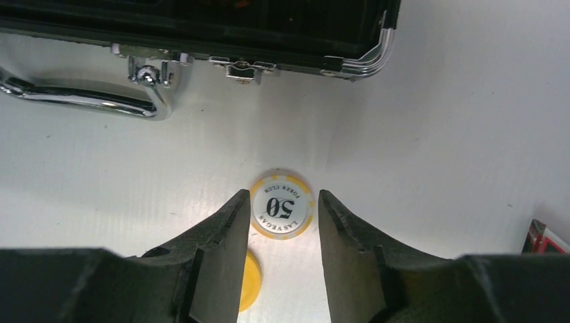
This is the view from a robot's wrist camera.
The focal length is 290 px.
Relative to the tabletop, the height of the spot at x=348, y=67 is thirty-nine millimetres.
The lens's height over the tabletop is one hundred sixty-two millimetres.
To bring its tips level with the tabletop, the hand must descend nineteen millimetres.
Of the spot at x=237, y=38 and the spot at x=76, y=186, the spot at x=76, y=186 is lower.
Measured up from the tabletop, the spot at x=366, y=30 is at thirty-one millimetres.
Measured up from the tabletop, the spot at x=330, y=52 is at thirty-nine millimetres.
